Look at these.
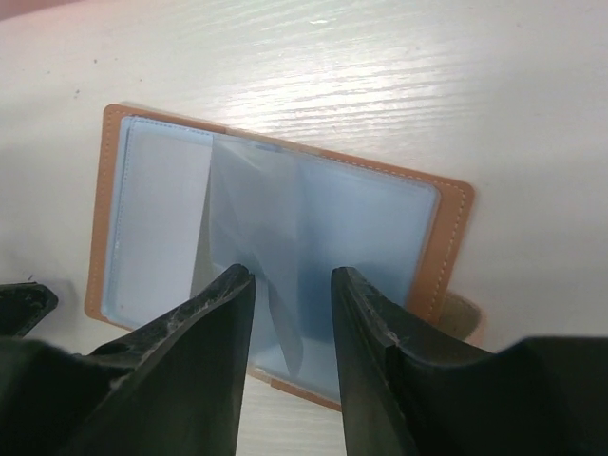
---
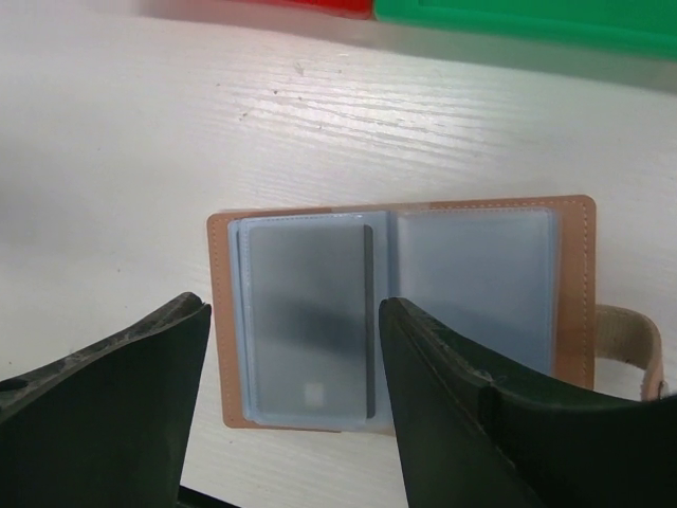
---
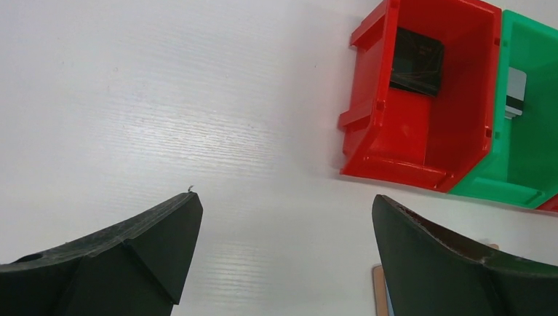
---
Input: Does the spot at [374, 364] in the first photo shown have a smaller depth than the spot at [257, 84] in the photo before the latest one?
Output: yes
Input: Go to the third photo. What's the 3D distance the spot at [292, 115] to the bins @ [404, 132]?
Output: 5.1 in
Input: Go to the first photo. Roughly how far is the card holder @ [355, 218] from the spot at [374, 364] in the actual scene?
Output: 3.5 in
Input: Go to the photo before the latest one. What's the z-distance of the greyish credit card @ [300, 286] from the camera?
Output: 7.4 in
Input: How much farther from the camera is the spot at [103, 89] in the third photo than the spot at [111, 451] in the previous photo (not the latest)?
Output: 8.1 in
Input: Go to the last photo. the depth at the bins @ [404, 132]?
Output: 13.4 in
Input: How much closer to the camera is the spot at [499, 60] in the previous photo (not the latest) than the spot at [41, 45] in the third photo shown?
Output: 3.4 in
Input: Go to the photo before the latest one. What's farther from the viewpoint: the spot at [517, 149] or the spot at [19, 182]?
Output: the spot at [19, 182]
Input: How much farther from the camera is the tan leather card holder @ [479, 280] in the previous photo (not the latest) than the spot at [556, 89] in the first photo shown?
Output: 1.6 in
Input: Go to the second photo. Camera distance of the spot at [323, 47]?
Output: 7.7 in
